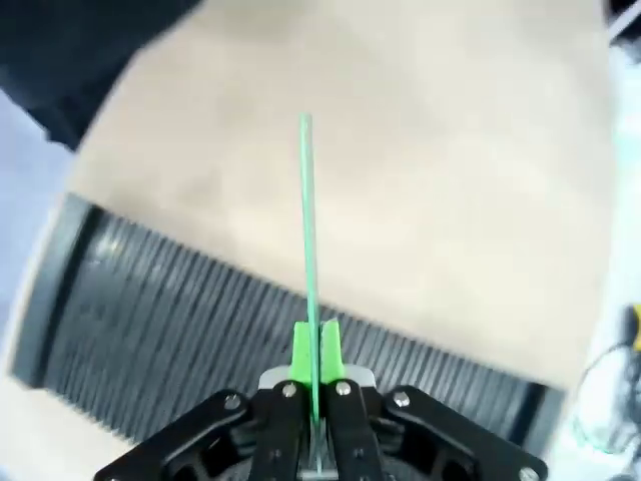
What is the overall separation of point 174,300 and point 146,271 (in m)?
0.034

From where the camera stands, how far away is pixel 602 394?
0.310 metres

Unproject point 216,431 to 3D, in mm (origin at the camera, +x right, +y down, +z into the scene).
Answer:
(-28, 51, 89)

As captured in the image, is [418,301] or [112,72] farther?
[112,72]

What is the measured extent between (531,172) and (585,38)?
0.979 feet

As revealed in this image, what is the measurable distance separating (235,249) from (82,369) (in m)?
0.178

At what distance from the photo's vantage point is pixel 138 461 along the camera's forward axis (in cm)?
7.3

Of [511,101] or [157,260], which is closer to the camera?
[157,260]

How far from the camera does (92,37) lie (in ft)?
1.025

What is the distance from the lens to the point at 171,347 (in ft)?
0.875

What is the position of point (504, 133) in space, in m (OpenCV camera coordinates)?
(0.196, -0.119, 0.340)

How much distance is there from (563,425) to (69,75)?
27.62 inches

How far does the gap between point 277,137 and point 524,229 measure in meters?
0.258

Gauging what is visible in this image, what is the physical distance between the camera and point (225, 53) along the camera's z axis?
0.336m

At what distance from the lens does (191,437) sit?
8.3 centimetres

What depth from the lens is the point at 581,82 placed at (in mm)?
361

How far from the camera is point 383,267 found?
31.2cm

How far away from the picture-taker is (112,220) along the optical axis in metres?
0.278

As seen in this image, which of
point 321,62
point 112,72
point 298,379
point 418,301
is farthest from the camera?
point 112,72

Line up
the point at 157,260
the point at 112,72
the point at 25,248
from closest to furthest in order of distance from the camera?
the point at 157,260, the point at 112,72, the point at 25,248

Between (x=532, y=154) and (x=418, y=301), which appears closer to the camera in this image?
(x=418, y=301)

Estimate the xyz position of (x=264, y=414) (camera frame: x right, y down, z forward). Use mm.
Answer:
(-16, 49, 97)

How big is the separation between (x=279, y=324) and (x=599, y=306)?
0.348m
